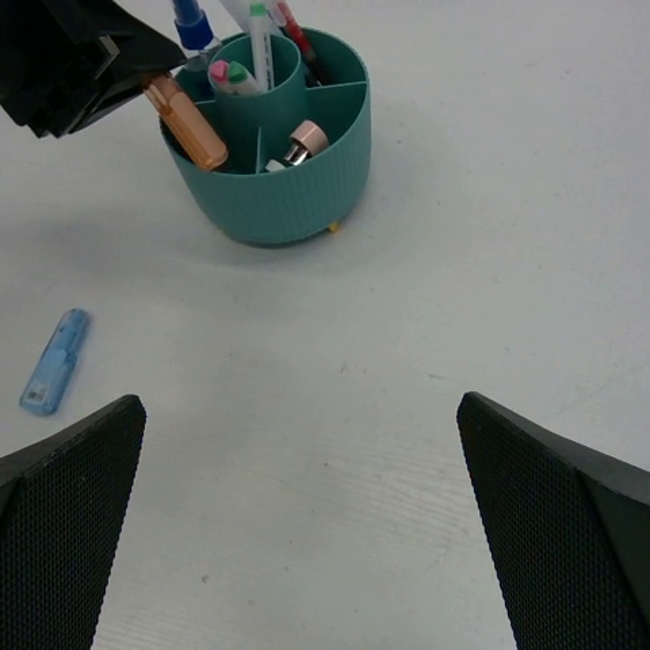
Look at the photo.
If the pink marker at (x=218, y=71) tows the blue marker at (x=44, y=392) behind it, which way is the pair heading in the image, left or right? right
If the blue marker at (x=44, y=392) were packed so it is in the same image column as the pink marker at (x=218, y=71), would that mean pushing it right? yes
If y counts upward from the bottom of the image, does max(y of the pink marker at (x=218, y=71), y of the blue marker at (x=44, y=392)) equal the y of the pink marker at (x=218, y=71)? yes
